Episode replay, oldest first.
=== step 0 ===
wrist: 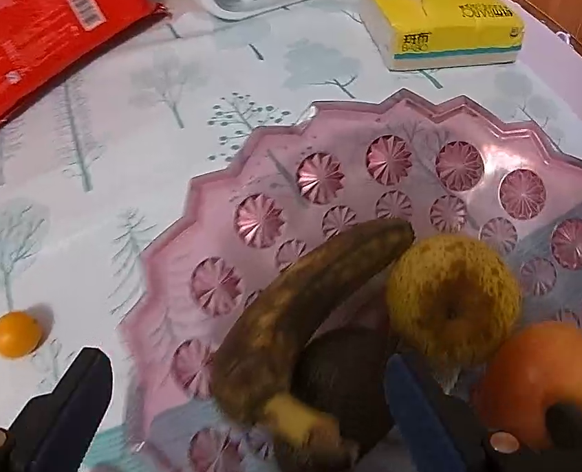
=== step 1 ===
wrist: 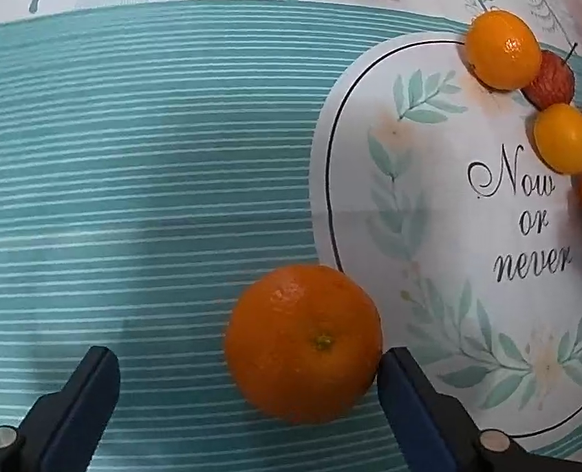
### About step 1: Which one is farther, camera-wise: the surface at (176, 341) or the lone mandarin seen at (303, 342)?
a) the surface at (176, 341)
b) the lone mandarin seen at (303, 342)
a) the surface at (176, 341)

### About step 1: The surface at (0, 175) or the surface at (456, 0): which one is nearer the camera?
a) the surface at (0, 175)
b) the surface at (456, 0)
a) the surface at (0, 175)

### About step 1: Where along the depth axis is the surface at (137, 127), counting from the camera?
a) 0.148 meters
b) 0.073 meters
a) 0.148 meters

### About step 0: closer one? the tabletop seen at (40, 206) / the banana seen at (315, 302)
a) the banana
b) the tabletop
a) the banana

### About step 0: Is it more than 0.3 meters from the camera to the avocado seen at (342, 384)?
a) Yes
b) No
b) No

